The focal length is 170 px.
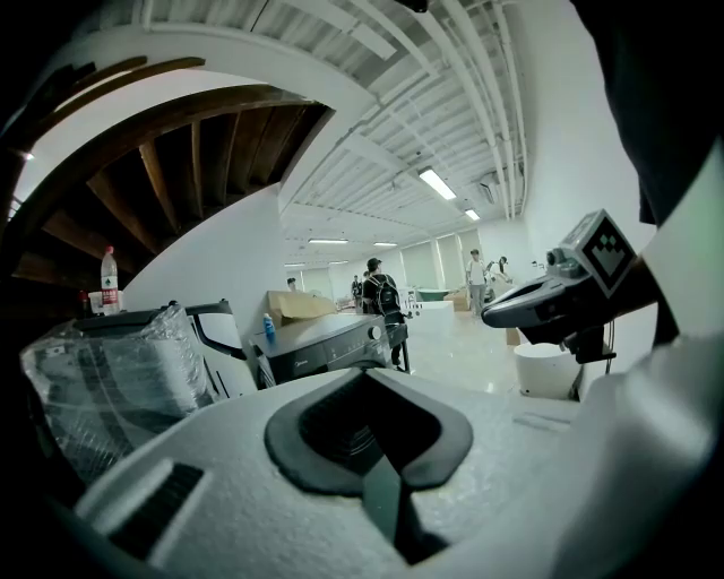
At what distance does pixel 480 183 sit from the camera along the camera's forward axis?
100.12 inches

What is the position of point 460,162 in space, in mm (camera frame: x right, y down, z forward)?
(1496, -1889, 2057)

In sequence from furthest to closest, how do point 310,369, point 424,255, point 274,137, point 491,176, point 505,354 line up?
point 424,255
point 491,176
point 505,354
point 274,137
point 310,369

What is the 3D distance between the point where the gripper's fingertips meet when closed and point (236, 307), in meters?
1.936

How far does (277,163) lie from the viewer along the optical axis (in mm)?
1589

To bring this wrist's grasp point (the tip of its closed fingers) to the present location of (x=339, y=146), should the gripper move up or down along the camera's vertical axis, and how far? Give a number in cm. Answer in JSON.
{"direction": "up", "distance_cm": 138.1}

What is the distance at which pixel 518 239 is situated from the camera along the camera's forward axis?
367.6cm

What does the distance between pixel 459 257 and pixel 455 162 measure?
10.436ft

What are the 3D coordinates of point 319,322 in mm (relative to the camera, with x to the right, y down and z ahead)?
(-262, 225, 1008)

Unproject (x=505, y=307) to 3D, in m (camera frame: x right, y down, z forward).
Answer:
(0.151, 0.022, 0.150)

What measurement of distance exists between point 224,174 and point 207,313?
3.631 ft

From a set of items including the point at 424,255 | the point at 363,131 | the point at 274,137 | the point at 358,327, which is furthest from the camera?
the point at 424,255

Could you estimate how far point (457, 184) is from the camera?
8.845 feet

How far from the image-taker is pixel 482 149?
67.78 inches

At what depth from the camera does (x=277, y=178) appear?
1.819 metres

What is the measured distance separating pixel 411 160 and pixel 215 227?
2.548 meters

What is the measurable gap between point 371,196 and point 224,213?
7.954 ft

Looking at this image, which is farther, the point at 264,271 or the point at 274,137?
the point at 264,271

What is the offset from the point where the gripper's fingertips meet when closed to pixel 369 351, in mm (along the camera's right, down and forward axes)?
(24, 262, 683)

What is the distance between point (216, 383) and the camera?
2.931 feet

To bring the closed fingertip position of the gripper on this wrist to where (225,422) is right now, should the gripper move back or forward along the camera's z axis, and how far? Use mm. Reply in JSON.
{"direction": "back", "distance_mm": 67}

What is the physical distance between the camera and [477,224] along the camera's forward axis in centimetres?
440.3

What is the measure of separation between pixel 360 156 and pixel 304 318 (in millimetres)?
2030

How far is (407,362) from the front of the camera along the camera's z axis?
169.1 cm

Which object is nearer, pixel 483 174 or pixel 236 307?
pixel 236 307

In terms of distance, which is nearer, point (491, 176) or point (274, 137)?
point (274, 137)

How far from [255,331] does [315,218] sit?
101.71 inches
